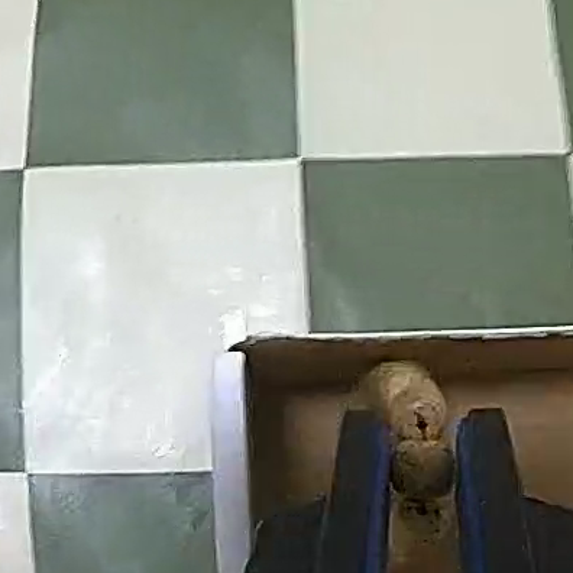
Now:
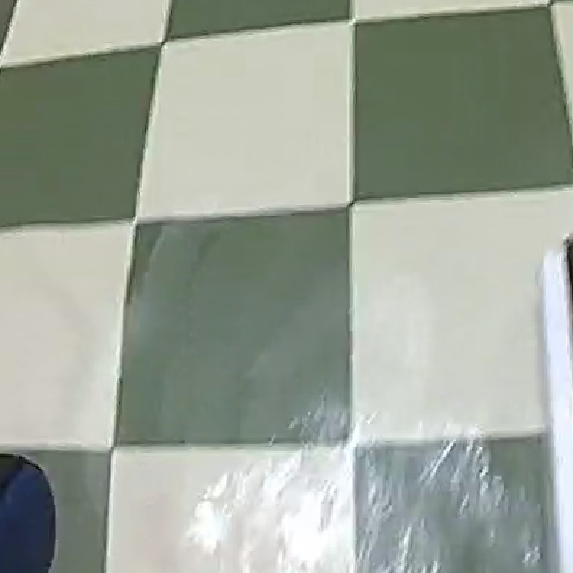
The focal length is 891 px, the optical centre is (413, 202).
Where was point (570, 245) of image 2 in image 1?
[250, 341]
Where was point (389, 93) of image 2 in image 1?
[82, 17]
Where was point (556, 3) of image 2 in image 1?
out of view
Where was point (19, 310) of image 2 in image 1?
out of view
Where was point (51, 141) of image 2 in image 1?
out of view
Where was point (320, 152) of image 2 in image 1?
out of view
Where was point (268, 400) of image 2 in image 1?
out of view
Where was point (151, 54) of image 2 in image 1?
out of view
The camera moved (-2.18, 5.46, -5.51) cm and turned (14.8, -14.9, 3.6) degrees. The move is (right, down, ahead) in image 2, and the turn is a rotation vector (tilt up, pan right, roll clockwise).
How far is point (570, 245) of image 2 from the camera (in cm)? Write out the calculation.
Same point in image 1: (250, 341)
Lens distortion: small
Without the rotation = (250, 341) rotated by (-14.8, 14.9, -3.6) degrees = (499, 594)
Disparity in y = 594 − 245 = 349 px
Pixels from centre = 594 − 202 = 392 px
Depth = (focal length × move down − pixels from centre × move ahead) / disparity = (891 × 5.46 − 392 × (-5.51)) / 349 = (4864.86 − (-2159.92)) / 349 = 7024.78 / 349 = 20.1 cm
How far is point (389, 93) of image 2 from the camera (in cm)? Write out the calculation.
Same point in image 1: (82, 17)
Lens distortion: too large to triangulate
Depth ≈ 31.2 cm
